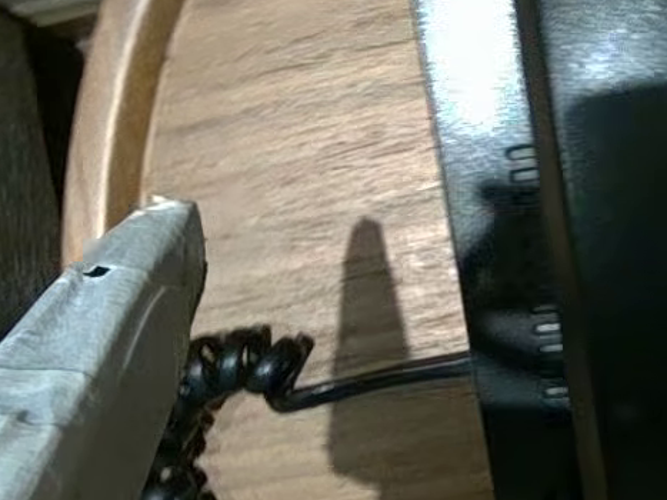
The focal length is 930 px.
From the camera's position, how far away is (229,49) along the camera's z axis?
0.229 metres

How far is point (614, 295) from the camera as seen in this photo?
12.6 centimetres

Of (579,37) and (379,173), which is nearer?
(579,37)

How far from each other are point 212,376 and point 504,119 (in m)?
0.093

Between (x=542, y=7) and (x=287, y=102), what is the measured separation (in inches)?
4.19

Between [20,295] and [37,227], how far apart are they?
0.221ft

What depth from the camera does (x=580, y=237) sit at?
0.126 meters

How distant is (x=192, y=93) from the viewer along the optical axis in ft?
0.759

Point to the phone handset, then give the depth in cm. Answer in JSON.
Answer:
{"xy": [664, 330], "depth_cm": 12.5}

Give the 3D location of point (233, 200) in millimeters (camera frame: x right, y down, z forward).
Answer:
(-23, -11, 229)

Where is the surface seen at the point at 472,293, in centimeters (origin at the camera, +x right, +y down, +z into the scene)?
(2.6, 0.8, 16.8)

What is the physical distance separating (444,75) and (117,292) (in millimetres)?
71

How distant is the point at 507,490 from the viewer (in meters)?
0.172

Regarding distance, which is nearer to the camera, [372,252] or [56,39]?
[372,252]

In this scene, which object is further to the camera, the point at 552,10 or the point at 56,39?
the point at 56,39

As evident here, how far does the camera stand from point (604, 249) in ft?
0.411

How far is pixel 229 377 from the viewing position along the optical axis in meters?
0.214

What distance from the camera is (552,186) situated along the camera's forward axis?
13.0cm
